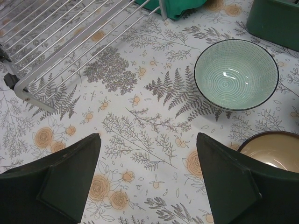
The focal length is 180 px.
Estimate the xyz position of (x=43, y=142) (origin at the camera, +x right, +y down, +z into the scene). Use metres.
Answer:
(-0.201, 0.055, 0.343)

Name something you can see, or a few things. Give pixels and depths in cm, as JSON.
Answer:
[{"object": "tan dark-rimmed bowl", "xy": [271, 151], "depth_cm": 24.4}, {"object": "pale green bowl", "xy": [236, 75], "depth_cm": 29.7}]

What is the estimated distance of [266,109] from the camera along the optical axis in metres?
0.288

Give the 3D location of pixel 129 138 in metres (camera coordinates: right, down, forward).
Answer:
(-0.034, 0.042, 0.316)

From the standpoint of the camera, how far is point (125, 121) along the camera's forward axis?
326 mm

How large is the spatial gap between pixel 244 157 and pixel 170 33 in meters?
0.327

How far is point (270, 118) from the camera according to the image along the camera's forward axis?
283 mm

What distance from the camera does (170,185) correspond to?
0.281 metres

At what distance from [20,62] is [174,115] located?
0.339 m

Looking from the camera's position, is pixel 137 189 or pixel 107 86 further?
pixel 107 86

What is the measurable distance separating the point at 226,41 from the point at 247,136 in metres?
0.147

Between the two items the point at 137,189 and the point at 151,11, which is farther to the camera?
the point at 151,11

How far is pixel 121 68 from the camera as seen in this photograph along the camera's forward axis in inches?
14.19

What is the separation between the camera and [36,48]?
417 millimetres

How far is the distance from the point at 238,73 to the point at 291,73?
0.089 metres

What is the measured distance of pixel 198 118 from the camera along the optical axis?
30.4cm

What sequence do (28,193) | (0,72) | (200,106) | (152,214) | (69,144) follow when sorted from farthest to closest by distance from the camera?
1. (0,72)
2. (69,144)
3. (200,106)
4. (152,214)
5. (28,193)

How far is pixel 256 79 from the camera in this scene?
0.901 feet
